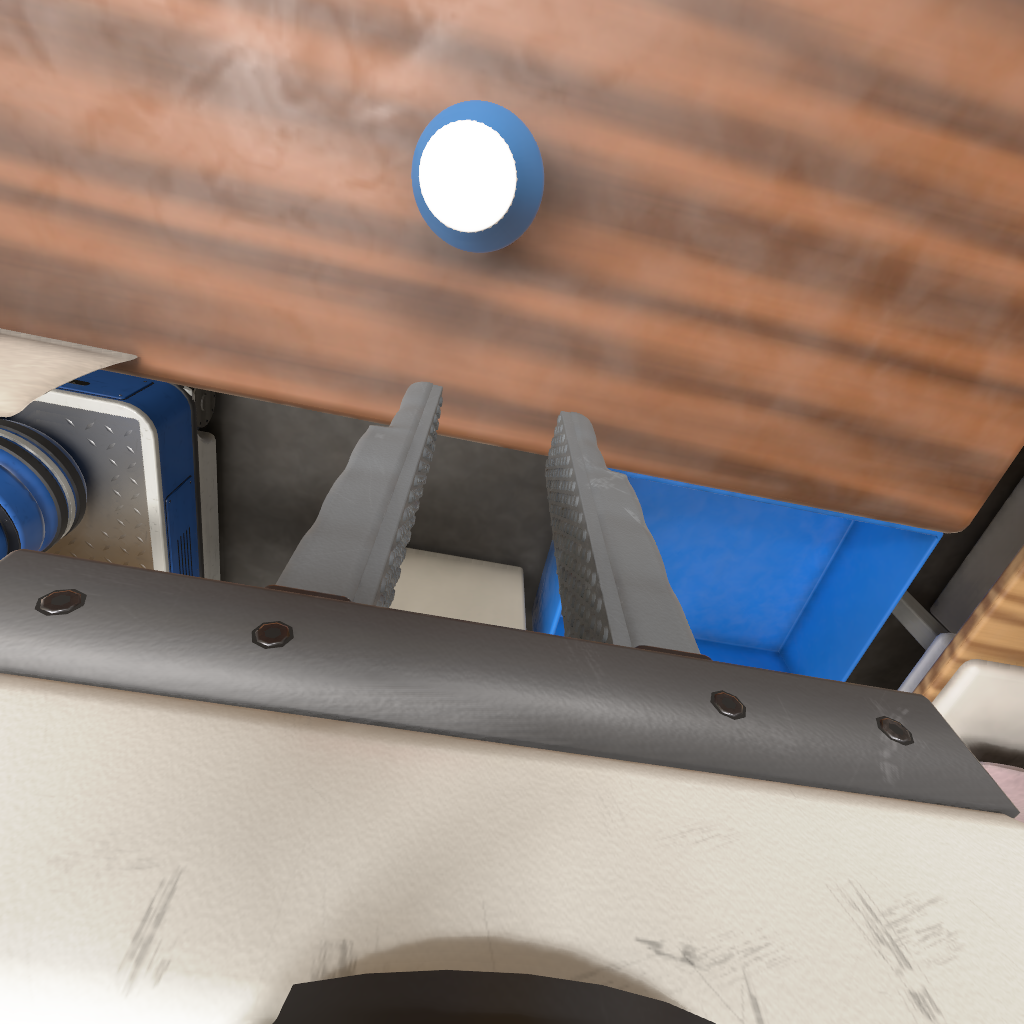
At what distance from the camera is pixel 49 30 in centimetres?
31.0

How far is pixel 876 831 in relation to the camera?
0.06 metres

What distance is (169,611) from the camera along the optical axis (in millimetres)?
70

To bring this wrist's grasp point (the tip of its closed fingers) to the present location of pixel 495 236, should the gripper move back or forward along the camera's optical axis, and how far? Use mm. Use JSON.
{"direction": "forward", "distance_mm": 46}

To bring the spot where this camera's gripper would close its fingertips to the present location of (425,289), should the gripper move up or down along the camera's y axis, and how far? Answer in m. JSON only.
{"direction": "up", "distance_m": 0.114}

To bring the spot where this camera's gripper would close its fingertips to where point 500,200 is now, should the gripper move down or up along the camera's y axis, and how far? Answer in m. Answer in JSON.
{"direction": "up", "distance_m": 0.074}

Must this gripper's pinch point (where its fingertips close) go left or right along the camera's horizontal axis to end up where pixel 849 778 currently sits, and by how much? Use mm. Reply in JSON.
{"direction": "right", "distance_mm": 46}

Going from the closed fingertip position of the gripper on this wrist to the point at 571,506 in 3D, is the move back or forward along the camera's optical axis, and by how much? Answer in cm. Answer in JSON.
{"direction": "back", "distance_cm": 5.1}

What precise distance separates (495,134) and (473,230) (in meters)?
0.03

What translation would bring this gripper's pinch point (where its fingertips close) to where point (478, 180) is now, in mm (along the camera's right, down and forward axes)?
(-5, -79, -16)

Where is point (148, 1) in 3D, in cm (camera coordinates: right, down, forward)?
(-19.0, -26.6, 30.5)

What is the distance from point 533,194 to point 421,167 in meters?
0.08

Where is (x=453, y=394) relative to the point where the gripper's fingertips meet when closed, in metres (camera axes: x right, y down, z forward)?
(-0.035, -0.053, 0.203)

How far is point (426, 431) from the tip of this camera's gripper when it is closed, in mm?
49

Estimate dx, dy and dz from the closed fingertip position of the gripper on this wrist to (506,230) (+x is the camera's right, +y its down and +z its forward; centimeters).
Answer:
(0.3, -9.2, 4.5)

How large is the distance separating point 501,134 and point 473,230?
2.29 inches

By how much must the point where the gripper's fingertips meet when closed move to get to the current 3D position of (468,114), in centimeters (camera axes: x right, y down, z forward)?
(-1.2, -12.8, 2.5)

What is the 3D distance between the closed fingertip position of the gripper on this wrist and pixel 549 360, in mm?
209

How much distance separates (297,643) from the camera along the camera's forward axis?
70 mm

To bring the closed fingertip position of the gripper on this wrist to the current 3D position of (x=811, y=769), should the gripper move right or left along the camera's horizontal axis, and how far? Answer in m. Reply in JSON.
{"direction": "right", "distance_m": 0.042}
